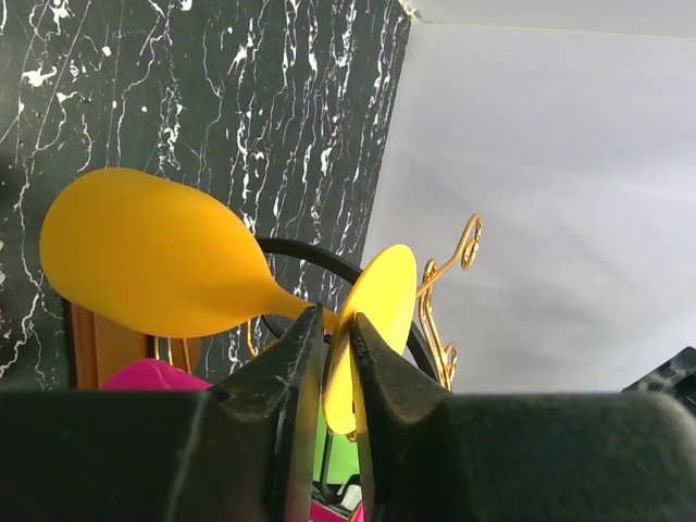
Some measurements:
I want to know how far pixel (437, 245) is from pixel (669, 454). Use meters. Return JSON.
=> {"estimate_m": 0.834}
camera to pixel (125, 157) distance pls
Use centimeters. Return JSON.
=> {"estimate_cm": 33.6}
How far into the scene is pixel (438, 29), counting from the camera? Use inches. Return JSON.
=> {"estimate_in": 32.3}
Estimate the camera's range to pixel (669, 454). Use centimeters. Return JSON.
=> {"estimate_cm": 3.0}
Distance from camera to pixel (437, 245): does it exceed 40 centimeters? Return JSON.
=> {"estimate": true}
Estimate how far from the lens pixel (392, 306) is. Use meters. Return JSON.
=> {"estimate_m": 0.174}
